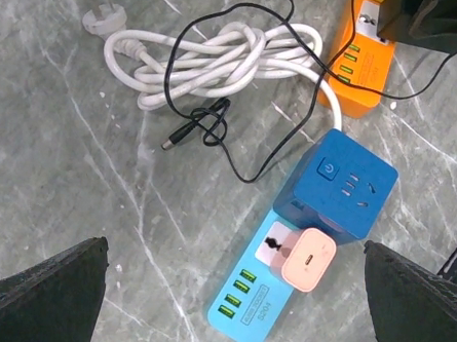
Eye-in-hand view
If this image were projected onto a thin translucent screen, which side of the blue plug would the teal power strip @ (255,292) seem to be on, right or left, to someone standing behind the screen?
right

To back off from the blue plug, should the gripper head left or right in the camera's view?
left

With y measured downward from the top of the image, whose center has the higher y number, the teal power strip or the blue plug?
the teal power strip

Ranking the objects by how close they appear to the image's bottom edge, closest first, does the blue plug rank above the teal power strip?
no

